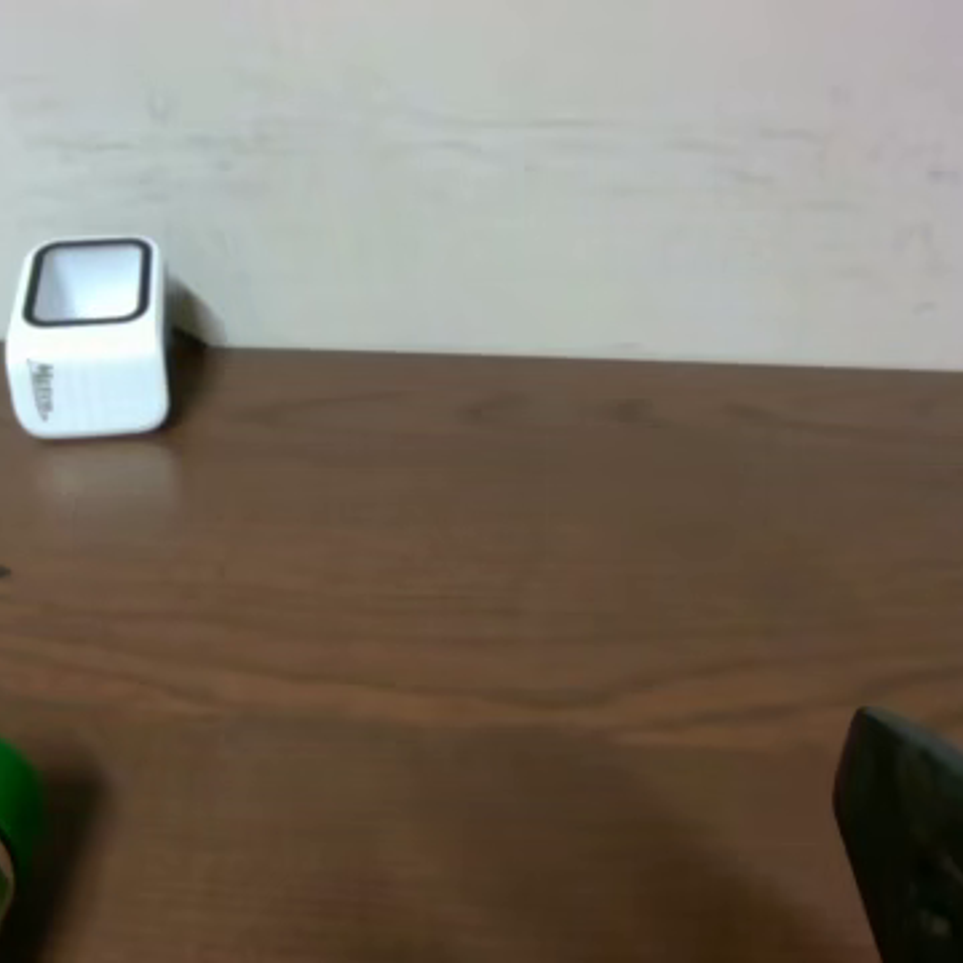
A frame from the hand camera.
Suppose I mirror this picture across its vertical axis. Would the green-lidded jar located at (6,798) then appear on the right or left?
Right.
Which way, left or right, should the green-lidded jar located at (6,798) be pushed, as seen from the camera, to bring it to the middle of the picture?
Right.
